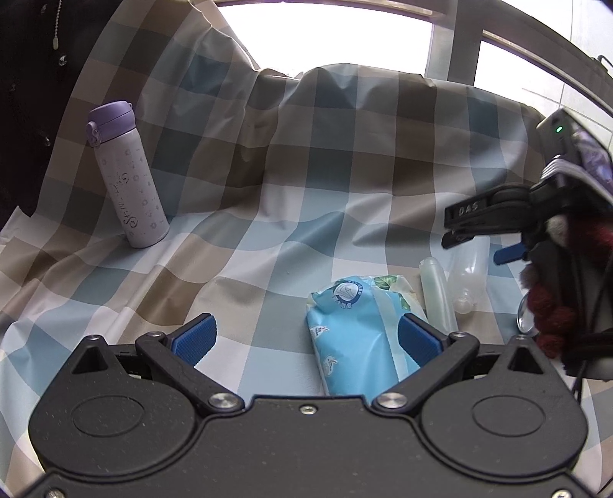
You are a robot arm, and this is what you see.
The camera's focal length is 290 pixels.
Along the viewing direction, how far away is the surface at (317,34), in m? 0.528 meters.
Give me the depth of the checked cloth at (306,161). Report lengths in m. 0.392 meters.
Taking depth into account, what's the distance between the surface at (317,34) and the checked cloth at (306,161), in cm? 39.8 centimeters.
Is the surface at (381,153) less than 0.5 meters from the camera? Yep.
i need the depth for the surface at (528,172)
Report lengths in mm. 365 millimeters.
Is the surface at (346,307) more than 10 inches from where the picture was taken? Nope.
